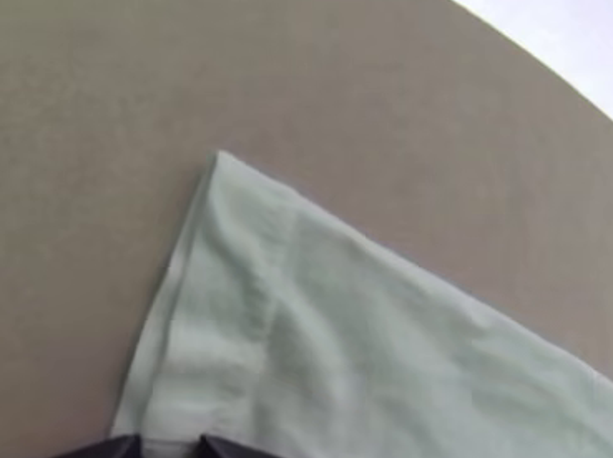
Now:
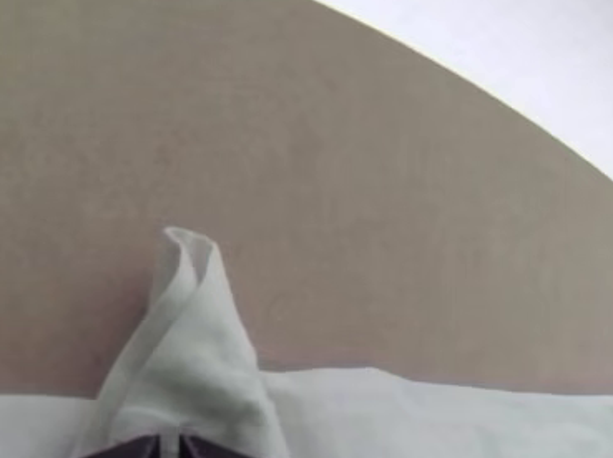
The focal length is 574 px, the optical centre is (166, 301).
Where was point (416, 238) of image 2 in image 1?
[599, 300]
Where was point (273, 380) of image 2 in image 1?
[484, 429]
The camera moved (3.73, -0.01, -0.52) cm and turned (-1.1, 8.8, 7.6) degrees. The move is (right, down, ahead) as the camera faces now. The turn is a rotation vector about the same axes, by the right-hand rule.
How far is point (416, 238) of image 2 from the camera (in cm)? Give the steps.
In image 1: (599, 300)
Lens distortion: too large to triangulate
Depth by eye ≈ 18.6 cm
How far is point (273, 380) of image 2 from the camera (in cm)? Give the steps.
In image 1: (484, 429)
Lens distortion: too large to triangulate
Depth by eye ≈ 14.7 cm
